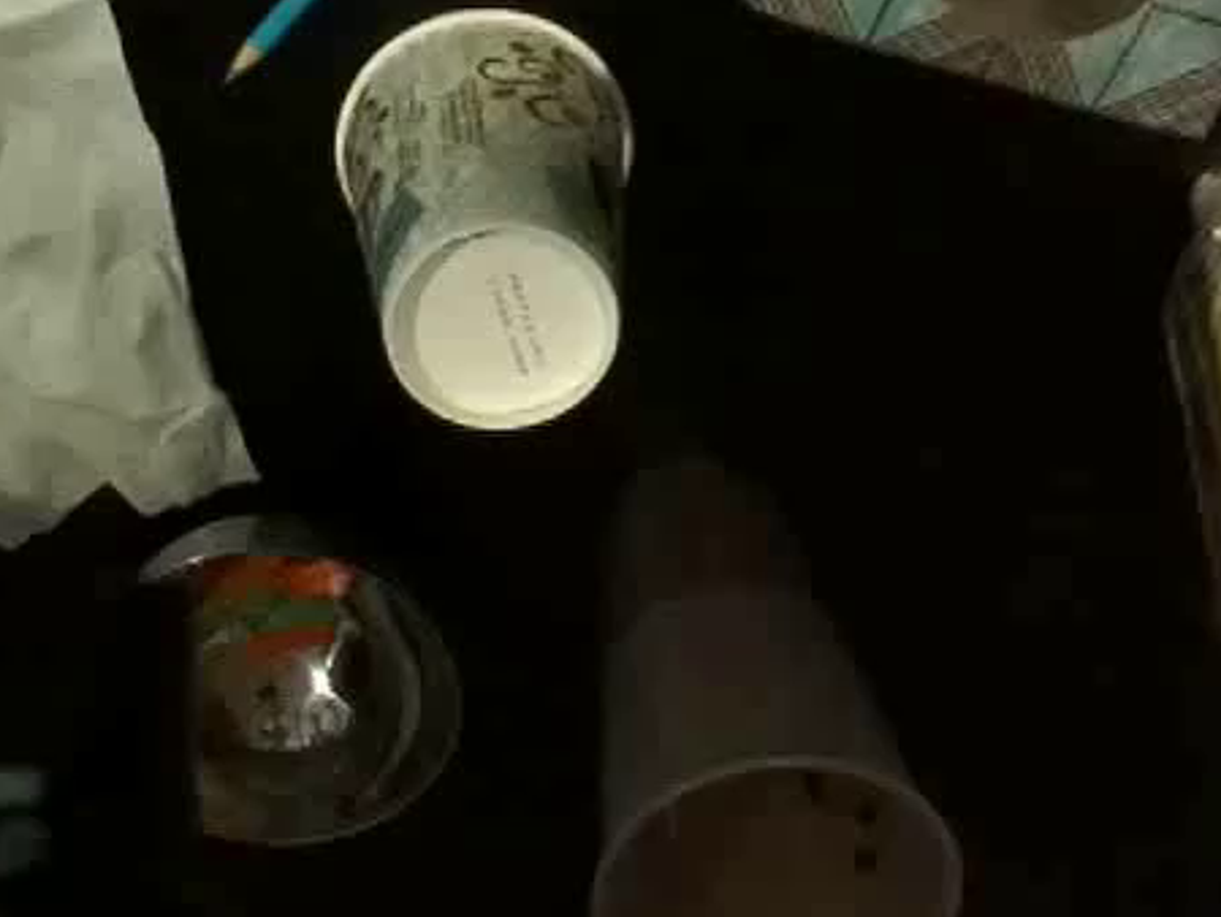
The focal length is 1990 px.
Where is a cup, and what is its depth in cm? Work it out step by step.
Location: (484, 126)
Edge pixels: (356, 221), (617, 221)
Span in the image = 617 - 356 = 261 px
True span ~ 7.0 cm
Depth = focal length * true span / span in the image = 1990 * 7.0 / 261 = 53.4 cm
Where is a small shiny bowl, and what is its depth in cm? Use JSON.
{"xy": [326, 695], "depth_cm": 67.1}
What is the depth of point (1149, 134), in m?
0.59
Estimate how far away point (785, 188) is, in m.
0.60
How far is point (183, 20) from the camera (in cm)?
58.1
